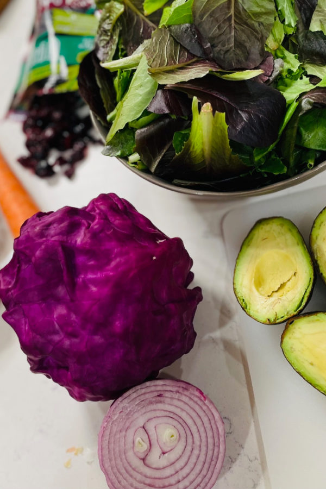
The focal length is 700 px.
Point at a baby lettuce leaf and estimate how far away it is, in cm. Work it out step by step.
Location: (241, 107)
Edges: (169, 85), (279, 125)
Span in pixels = √((279 − 169)² + (125 − 85)²) = 117 px
Physical span ≈ 8.6 cm
Distance from the camera = focal length × physical span / span in pixels = 700 × 8.6 / 117 = 51.5 cm
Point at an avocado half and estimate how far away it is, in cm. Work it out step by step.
Location: (273, 271)
Edges: (271, 323), (276, 218)
Span in pixels = √((276 − 271)² + (323 − 218)²) = 105 px
Physical span ≈ 8.4 cm
Distance from the camera = focal length × physical span / span in pixels = 700 × 8.4 / 105 = 56.0 cm
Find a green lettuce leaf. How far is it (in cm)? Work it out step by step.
Location: (133, 98)
Edges: (107, 142), (145, 59)
Span in pixels = √((145 − 107)² + (142 − 59)²) = 91 px
Physical span ≈ 6.9 cm
Distance from the camera = focal length × physical span / span in pixels = 700 × 6.9 / 91 = 53.1 cm
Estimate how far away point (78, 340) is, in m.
0.521
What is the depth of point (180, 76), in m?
0.518
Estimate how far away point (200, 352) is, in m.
0.606
